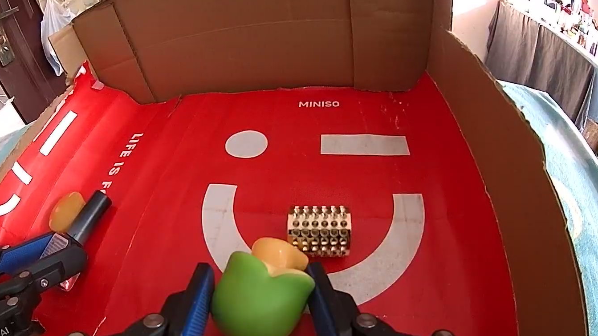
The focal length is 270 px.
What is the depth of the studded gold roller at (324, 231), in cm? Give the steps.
Real span ≈ 3.0 cm
Endpoints: (287, 231), (351, 231)
Span in the image = 351 - 287 = 64 px
Depth = focal length × real span / span in the image = 270 × 3.0 / 64 = 12.7 cm
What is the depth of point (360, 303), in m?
0.119
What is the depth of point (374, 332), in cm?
6.9
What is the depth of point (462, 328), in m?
0.091
